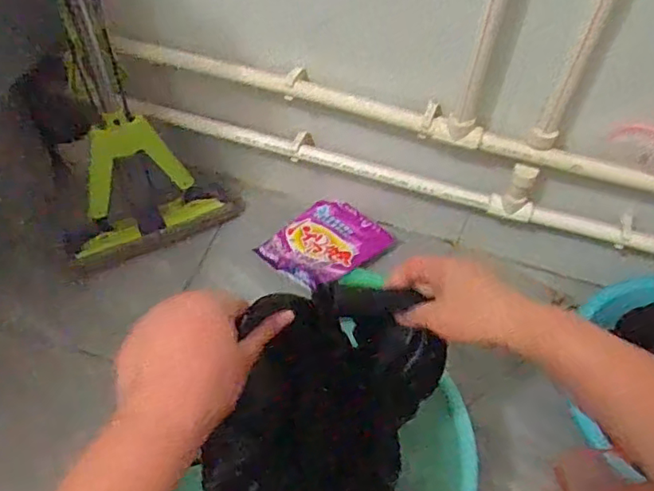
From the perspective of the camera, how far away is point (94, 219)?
0.894 metres

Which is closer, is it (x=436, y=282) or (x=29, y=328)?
(x=436, y=282)

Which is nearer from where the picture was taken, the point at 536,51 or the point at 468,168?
the point at 536,51

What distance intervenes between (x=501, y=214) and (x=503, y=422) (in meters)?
0.303

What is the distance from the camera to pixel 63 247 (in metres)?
0.884

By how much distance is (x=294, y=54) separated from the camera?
807 mm

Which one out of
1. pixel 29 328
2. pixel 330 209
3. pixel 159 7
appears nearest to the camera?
pixel 159 7

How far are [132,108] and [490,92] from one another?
536mm

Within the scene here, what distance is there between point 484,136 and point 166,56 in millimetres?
468

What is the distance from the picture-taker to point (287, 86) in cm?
80.5

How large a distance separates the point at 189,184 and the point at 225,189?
6.9 centimetres

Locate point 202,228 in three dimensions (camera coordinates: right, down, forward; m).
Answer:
(-0.214, -0.030, 0.974)

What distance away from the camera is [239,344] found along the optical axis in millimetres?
358

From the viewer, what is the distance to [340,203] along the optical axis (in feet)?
3.396

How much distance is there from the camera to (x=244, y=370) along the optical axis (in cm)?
35.8

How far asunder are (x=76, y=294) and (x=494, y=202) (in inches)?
26.44

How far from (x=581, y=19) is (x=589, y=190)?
30.0 cm

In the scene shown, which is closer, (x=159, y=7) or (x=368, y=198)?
(x=159, y=7)

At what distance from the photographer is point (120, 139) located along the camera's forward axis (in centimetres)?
86.8

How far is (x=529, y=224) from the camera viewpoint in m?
0.872

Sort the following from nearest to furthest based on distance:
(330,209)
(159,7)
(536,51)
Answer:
1. (536,51)
2. (159,7)
3. (330,209)

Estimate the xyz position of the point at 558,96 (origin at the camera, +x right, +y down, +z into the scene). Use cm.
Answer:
(27.4, -17.6, 67.0)

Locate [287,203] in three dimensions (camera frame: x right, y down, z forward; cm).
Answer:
(-7.4, -8.0, 107.6)
